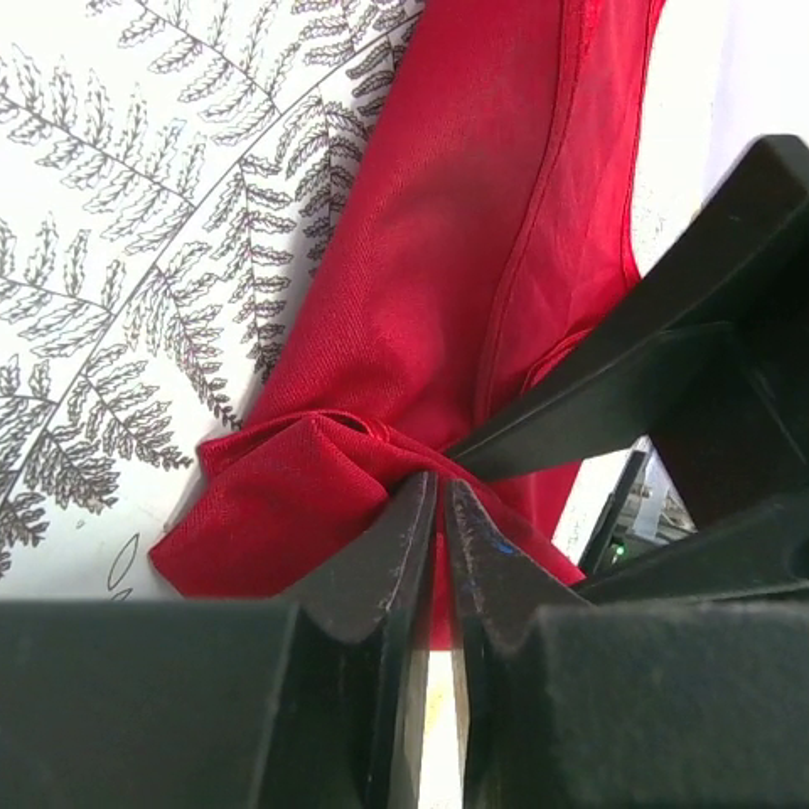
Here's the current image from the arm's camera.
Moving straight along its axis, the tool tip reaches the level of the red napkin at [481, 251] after 51 millimeters.
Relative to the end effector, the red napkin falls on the right.
